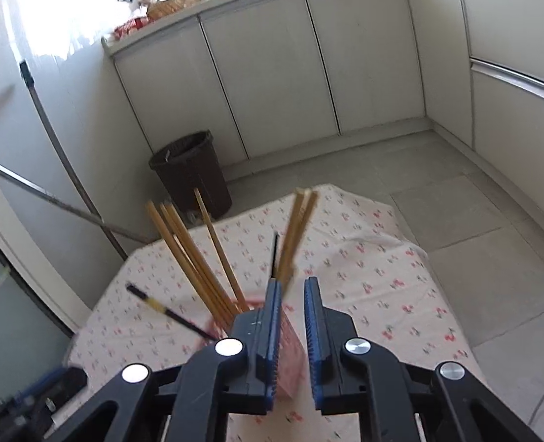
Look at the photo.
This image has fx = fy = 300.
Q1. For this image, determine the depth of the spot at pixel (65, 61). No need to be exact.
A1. 73 cm

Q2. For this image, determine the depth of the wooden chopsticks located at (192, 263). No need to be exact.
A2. 30 cm

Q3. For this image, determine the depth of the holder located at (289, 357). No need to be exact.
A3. 30 cm

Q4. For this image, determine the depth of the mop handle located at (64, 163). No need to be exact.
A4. 62 cm

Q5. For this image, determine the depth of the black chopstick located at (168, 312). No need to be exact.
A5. 26 cm

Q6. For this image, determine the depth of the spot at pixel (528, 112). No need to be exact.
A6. 50 cm

